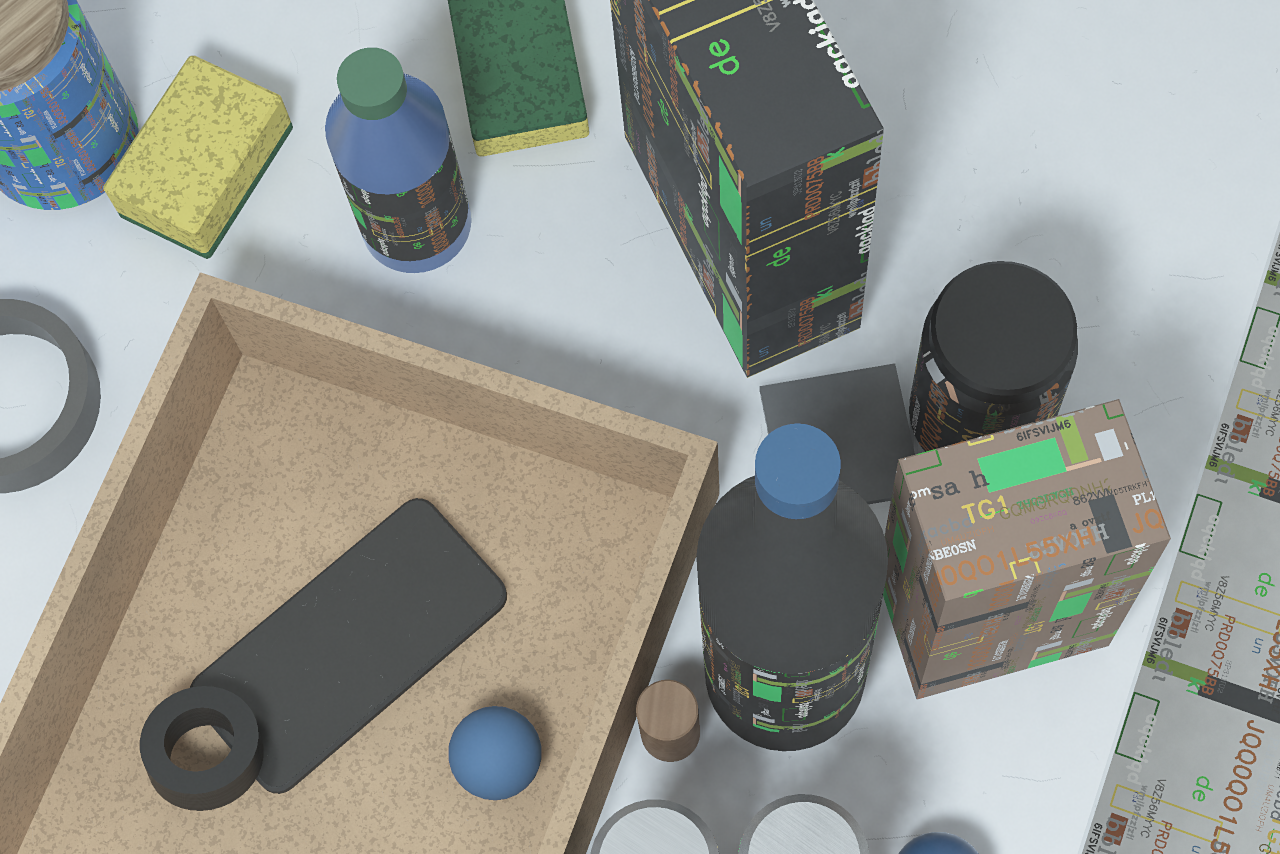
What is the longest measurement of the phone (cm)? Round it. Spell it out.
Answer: Thirteen centimetres.
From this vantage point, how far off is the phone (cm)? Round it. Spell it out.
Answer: One hundred nine centimetres.
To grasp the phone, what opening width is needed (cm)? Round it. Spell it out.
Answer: Seven centimetres.
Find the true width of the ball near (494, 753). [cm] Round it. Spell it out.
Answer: Four centimetres.
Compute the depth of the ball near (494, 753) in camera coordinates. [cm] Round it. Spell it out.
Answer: One hundred four centimetres.
